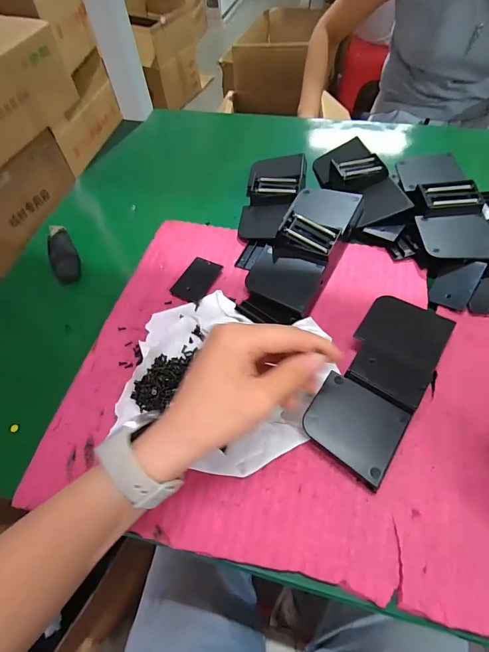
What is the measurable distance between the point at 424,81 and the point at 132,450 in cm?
93.0

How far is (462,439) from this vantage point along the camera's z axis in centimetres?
30.0

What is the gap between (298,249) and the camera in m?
0.387

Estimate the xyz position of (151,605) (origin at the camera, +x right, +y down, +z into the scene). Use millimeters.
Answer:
(-120, 358, 477)

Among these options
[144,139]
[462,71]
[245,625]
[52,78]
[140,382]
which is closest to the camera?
[140,382]

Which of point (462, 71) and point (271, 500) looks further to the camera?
point (462, 71)

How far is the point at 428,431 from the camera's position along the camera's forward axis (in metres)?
0.304

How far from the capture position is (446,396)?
1.049 ft

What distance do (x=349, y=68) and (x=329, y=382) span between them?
62.18 inches

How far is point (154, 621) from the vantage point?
17.95 inches

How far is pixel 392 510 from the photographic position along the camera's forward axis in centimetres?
27.5

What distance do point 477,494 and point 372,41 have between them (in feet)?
5.487

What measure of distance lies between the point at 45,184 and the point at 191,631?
1.545m

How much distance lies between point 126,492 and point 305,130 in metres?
0.615

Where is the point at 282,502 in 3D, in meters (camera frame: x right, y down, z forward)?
(0.029, 0.136, 0.286)

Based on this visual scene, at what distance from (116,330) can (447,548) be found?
33.1 centimetres

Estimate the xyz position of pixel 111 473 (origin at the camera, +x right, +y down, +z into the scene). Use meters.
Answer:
(-0.083, 0.092, 0.232)

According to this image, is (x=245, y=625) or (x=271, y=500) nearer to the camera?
(x=271, y=500)

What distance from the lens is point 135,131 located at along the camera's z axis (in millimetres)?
588

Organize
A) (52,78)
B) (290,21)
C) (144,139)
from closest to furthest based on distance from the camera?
(144,139), (52,78), (290,21)

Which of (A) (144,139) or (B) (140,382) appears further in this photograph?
(A) (144,139)

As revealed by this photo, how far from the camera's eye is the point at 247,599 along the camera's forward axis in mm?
481

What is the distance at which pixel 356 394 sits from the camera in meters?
0.303
